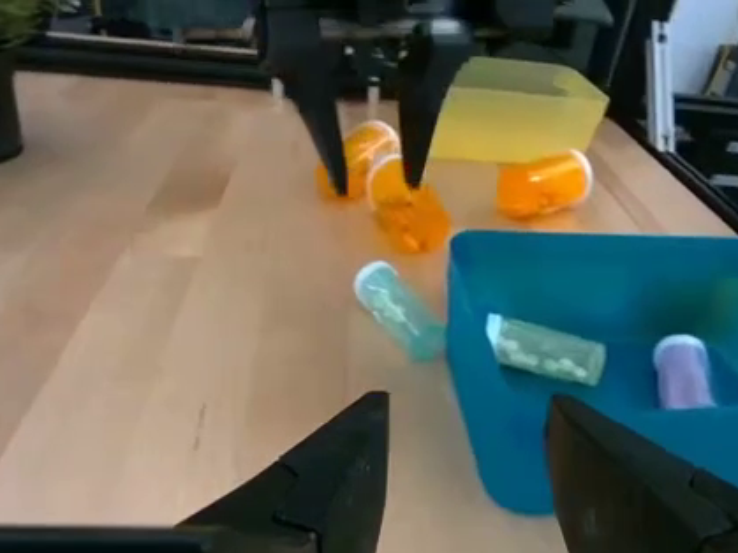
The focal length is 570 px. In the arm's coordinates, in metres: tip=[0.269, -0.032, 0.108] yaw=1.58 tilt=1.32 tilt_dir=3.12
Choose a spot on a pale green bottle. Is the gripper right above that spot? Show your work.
Pale green bottle: at (543, 346)
Spot straight below the gripper: below the image
Offset right in the image ≈ 0.066 m
Offset up in the image ≈ 0.158 m
Image right, in the arm's axes = (cos(yaw), sin(yaw)) = (cos(1.58), sin(1.58)) = (-0.009, 1.000)
Image up, in the arm's axes = (-sin(yaw), cos(yaw)) = (-1.000, -0.009)
Move = offset right × image right + offset up × image up = 0.066 × (-0.009, 1.000) + 0.158 × (-1.000, -0.009) = (-0.159, 0.065) m
New position = tip + move = (0.269, -0.032) + (-0.159, 0.065) = (0.110, 0.033) m
Length of the move = √((-0.159)² + 0.065²) = 0.172 m
Lined up (within 0.02 m)? 0.172 ≥ 0.02, so no
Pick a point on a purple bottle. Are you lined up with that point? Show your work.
Purple bottle: at (682, 368)
Spot straight below the gripper: below the image
Offset right in the image ≈ 0.133 m
Offset up in the image ≈ 0.143 m
Image right, in the arm's axes = (cos(yaw), sin(yaw)) = (cos(1.58), sin(1.58)) = (-0.009, 1.000)
Image up, in the arm's axes = (-sin(yaw), cos(yaw)) = (-1.000, -0.009)
Move = offset right × image right + offset up × image up = 0.133 × (-0.009, 1.000) + 0.143 × (-1.000, -0.009) = (-0.144, 0.132) m
New position = tip + move = (0.269, -0.032) + (-0.144, 0.132) = (0.125, 0.100) m
Length of the move = √((-0.144)² + 0.132²) = 0.195 m
Lined up (within 0.02 m)? 0.195 ≥ 0.02, so no
